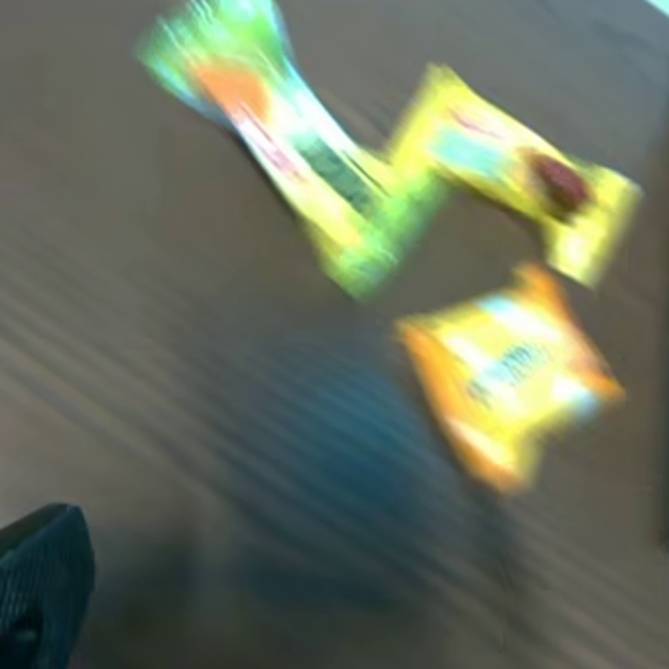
Operator: In a mirror-image copy of this photo, is the green packet at (213, 52) to the right or left of the yellow packet at (512, 366)?
Robot: right
Operator: If this image is rotated 90 degrees clockwise, would the green packet at (213, 52) end up below or above the gripper?
Robot: above
